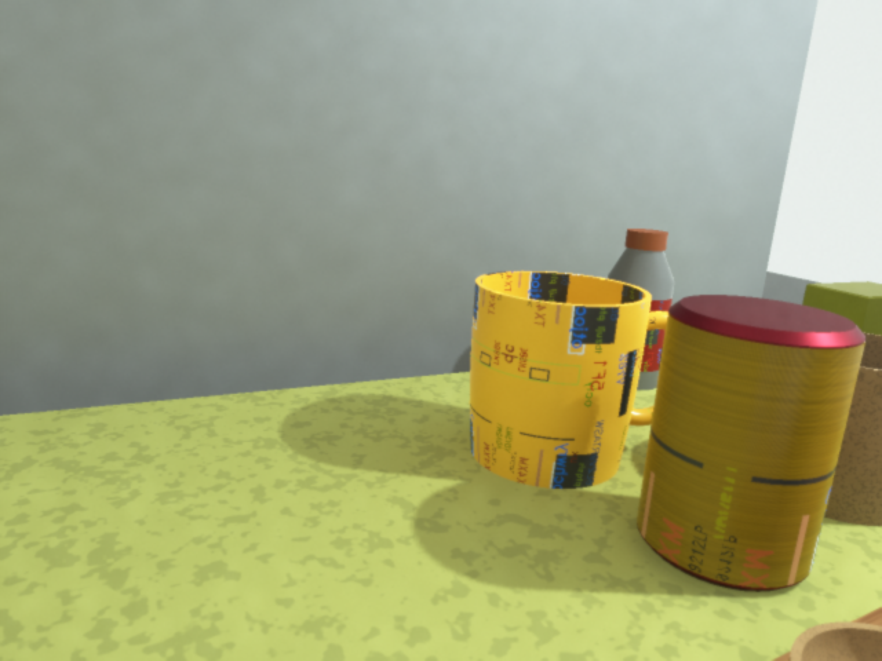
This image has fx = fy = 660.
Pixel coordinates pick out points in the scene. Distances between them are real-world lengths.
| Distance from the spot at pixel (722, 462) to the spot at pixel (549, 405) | 9.2 cm |
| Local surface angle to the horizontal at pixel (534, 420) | 87 degrees |
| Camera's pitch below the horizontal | 15 degrees |
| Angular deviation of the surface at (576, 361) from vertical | 1 degree |
